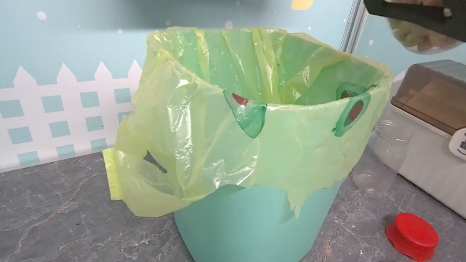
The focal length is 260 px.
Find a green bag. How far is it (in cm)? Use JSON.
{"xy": [258, 107], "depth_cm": 16.4}
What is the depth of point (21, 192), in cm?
41.2
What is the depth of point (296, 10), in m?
0.68
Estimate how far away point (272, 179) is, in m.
0.20
